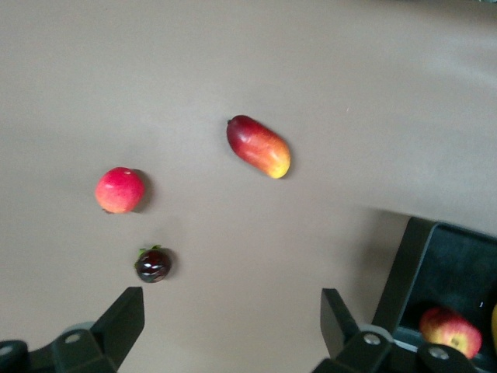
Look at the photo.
TCP to the round pinkish-red fruit located at <119, 189> along tool axis:
333 mm.
the oblong red-and-yellow fruit located at <252, 141> approach depth from fingertips:
308 mm.
forward distance from the fingertips along the gripper's pointing direction to the small red apple located at <443, 326>:
261 mm.
left or right from the fingertips to the oblong red-and-yellow fruit located at <252, 141>:
Right.
Tool tip up/down in camera frame to the round pinkish-red fruit located at <119, 189>:
Up.
the round pinkish-red fruit located at <119, 189> lateral displacement from the jaws:
206 mm to the left.
